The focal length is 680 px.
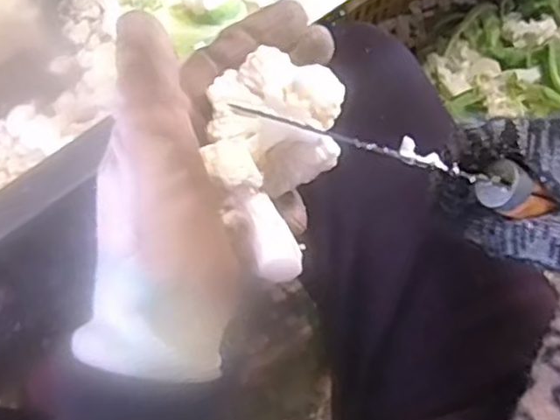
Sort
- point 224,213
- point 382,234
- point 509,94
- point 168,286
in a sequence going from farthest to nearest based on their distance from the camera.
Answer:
1. point 509,94
2. point 382,234
3. point 224,213
4. point 168,286

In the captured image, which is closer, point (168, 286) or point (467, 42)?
point (168, 286)

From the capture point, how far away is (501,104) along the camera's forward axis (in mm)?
742

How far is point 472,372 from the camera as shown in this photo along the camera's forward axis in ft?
1.423

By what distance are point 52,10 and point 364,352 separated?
313mm

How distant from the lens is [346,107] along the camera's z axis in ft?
1.276

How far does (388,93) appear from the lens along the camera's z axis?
40.0 centimetres

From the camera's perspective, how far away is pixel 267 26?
286 mm

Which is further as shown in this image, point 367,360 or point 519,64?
point 519,64

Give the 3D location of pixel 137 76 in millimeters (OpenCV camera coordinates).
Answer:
(-50, -47, 241)

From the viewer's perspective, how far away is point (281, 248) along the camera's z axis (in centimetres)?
25.4

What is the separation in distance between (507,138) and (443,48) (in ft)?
1.924

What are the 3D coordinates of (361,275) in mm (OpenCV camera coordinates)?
(50, 40, 417)

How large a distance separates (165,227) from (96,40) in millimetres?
270

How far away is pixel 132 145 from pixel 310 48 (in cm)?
10.3

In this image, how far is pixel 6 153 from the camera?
0.440m

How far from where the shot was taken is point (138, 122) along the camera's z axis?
0.236 meters

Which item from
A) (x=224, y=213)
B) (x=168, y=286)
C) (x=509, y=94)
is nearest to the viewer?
(x=168, y=286)

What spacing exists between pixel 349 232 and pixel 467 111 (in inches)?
16.72

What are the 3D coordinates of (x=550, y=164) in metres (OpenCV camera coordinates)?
(0.107, -0.018, 0.273)

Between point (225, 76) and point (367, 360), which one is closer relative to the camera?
point (225, 76)

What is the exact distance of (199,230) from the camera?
241 millimetres

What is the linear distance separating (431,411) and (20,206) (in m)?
0.282
